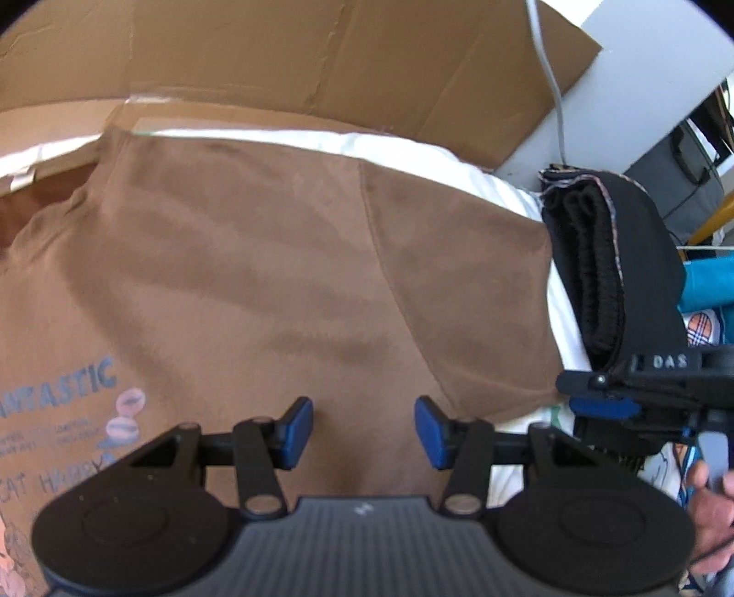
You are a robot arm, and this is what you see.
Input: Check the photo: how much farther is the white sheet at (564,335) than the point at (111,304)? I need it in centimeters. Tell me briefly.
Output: 12.4 cm, approximately.
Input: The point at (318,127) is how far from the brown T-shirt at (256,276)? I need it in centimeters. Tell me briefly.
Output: approx 18.9 cm
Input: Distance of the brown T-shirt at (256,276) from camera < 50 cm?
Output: Yes
